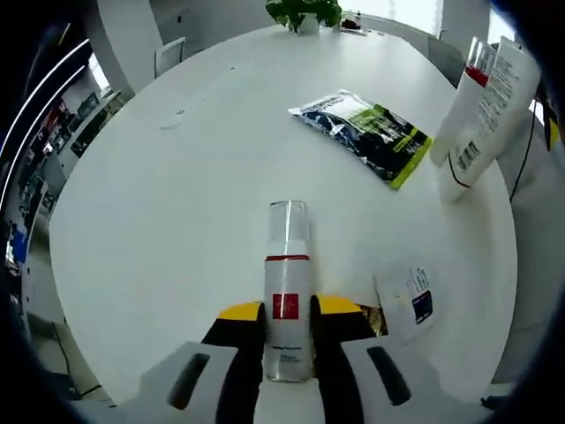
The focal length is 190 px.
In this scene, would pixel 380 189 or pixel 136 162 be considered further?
pixel 136 162

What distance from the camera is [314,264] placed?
0.433ft

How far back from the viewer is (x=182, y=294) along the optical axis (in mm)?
128

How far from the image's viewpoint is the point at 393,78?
0.918 feet

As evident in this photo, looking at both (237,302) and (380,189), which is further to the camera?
(380,189)

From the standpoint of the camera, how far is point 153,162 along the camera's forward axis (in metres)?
0.210

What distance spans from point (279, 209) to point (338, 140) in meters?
0.112

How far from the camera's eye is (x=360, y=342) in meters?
0.057

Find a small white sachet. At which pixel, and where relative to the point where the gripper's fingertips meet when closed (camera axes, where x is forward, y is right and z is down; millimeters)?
(407,297), offset (-15, 95, 15)

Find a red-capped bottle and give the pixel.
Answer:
(472, 79)

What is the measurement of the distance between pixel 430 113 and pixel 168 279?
426 millimetres

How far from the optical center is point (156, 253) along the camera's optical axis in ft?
0.483

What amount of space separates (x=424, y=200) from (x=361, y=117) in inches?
5.08

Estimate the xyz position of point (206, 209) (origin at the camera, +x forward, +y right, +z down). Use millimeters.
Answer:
(163, -75, -1)

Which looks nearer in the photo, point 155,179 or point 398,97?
point 155,179

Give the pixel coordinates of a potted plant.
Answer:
[303,12]

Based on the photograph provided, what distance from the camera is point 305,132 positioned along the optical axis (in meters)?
0.198

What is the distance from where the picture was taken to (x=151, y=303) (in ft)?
0.407

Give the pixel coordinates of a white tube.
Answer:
(491,106)

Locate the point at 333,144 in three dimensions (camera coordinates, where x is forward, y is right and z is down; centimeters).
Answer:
(18.5, 4.9, -7.1)

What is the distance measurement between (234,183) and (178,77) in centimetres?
57.7
